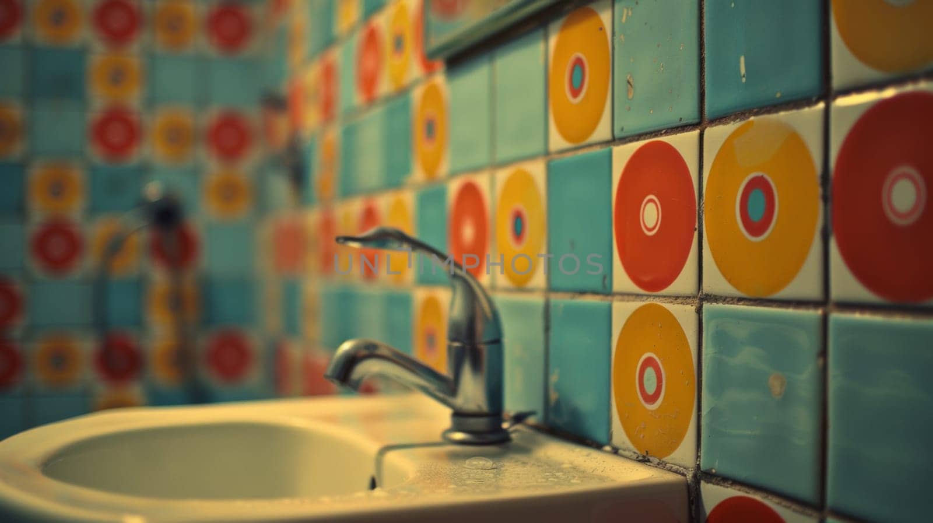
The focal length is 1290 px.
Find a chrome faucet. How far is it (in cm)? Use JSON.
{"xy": [463, 350], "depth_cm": 86.2}
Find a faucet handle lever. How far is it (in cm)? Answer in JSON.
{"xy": [464, 284], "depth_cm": 86.5}
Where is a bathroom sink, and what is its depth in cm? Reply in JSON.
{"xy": [213, 460], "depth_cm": 94.1}
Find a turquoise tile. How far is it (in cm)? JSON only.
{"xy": [763, 398], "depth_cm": 70.4}
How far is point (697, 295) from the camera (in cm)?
75.2
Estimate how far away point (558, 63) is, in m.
0.880
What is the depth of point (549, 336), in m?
0.889
